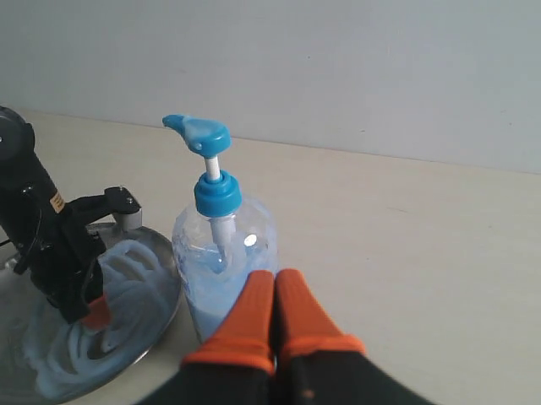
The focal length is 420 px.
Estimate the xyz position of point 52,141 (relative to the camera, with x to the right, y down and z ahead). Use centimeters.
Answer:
(-43.4, -9.0, 84.4)

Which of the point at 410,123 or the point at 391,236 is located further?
the point at 410,123

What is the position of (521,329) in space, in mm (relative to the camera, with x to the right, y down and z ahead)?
(259, 148, 432)

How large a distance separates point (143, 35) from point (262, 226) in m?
0.540

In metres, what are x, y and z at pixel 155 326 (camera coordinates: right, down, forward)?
(-0.126, 0.156, 0.467)

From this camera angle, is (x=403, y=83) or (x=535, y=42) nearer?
(x=535, y=42)

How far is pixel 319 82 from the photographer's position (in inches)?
26.18

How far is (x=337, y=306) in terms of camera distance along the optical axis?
47.3 centimetres

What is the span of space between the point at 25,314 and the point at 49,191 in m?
0.225

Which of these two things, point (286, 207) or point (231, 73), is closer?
point (286, 207)

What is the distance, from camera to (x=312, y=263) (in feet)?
1.735

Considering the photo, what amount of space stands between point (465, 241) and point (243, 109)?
16.67 inches

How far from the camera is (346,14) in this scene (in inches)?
23.04

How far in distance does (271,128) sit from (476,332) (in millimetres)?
461

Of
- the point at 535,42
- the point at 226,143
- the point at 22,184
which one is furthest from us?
the point at 535,42

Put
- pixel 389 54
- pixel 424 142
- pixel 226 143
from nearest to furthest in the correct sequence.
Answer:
pixel 226 143, pixel 389 54, pixel 424 142

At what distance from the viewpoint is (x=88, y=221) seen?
396 mm

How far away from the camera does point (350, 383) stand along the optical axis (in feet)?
0.217

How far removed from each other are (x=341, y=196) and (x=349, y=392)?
22.66 inches

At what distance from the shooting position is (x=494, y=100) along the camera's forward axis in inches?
23.08

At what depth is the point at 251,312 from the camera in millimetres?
91

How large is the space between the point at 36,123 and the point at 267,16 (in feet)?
1.929

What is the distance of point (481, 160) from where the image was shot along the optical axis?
0.649 metres
